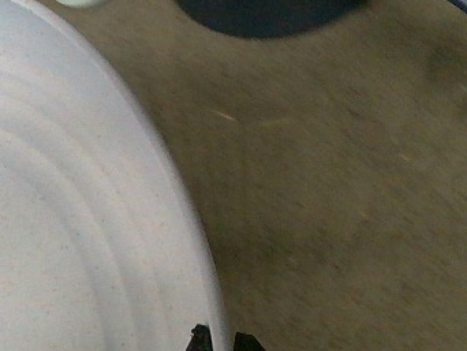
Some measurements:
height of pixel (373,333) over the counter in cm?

About 0.0 cm.

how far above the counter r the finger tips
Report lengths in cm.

About 18.7 cm.

